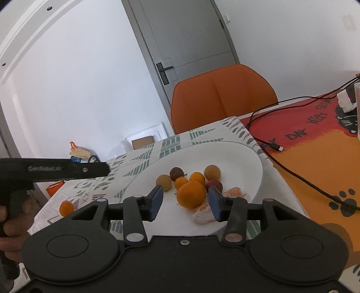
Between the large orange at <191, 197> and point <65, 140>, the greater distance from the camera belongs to point <65, 140>.
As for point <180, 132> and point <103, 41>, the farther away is point <103, 41>.
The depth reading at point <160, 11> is 128.1 cm.
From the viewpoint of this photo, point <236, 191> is 19.0 cm away.
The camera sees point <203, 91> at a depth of 74.0 cm.
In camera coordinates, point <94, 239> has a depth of 5.0 cm.
